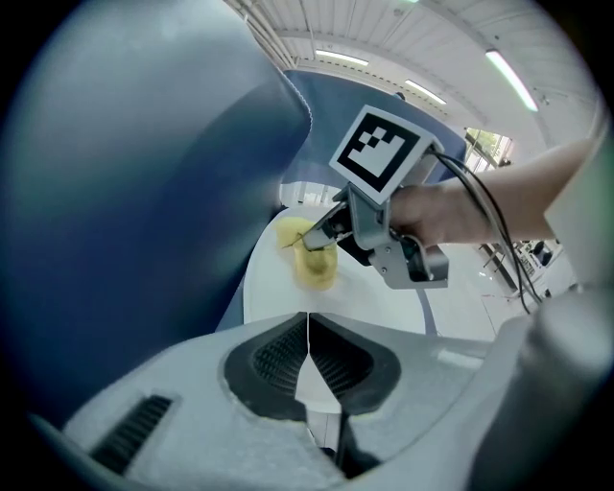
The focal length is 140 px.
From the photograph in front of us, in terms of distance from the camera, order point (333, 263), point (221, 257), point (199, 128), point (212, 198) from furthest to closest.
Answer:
point (333, 263)
point (221, 257)
point (212, 198)
point (199, 128)

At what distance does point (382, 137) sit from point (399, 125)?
0.016m

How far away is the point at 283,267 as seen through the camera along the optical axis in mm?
227

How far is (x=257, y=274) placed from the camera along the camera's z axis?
0.206 metres

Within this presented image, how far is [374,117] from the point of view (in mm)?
88

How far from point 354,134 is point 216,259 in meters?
0.186

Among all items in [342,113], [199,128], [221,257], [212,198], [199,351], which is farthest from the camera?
[342,113]

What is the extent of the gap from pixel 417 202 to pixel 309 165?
1.210ft

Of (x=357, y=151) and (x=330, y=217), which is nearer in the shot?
(x=357, y=151)

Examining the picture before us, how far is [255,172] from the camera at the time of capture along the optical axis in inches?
7.78

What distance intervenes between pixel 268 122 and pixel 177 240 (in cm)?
21.2

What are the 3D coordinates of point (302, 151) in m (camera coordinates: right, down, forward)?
(-0.013, -0.267, 0.375)

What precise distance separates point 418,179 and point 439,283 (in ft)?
0.325

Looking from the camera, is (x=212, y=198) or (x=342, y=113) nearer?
(x=212, y=198)

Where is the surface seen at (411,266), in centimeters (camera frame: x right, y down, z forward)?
(9.8, 2.1, 11.9)

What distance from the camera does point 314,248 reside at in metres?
0.207

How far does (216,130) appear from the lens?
10.3 cm

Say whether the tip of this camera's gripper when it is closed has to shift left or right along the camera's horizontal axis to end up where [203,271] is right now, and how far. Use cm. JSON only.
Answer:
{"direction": "left", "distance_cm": 11.3}

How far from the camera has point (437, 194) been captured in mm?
97

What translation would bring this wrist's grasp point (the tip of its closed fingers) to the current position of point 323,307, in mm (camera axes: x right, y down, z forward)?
(15, 37, 83)

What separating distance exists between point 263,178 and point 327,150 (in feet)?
0.813

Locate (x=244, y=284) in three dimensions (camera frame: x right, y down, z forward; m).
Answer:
(-0.088, 0.057, 0.190)

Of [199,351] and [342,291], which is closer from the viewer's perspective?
[199,351]

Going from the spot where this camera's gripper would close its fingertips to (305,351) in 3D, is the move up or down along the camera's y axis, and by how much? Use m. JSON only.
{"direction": "down", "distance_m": 0.034}

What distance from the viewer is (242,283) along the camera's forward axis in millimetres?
210

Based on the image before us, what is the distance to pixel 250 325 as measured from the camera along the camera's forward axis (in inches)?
3.24

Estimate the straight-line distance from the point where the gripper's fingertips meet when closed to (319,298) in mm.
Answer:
96
